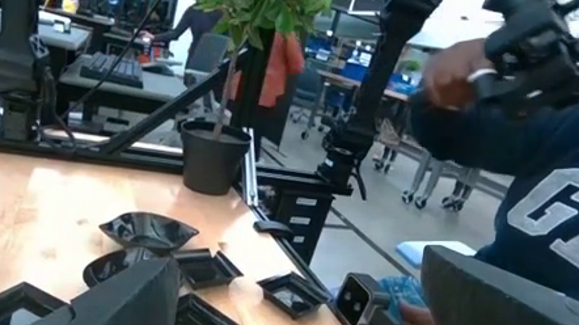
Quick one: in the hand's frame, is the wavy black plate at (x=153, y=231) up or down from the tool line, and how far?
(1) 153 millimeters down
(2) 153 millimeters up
1
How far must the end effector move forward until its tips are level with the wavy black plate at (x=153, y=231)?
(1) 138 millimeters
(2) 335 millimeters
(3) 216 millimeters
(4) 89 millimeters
2
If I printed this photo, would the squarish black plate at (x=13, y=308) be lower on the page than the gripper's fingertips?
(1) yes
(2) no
1
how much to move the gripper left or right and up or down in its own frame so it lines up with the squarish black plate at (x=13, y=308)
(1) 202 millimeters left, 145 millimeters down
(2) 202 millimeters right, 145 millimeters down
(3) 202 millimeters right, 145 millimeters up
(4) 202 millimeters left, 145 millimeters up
1
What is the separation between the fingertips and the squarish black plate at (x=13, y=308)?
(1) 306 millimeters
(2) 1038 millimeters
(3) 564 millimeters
1
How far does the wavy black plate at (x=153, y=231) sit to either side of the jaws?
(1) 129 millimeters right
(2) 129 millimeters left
2
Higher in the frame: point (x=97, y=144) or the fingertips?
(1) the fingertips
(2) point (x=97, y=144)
2
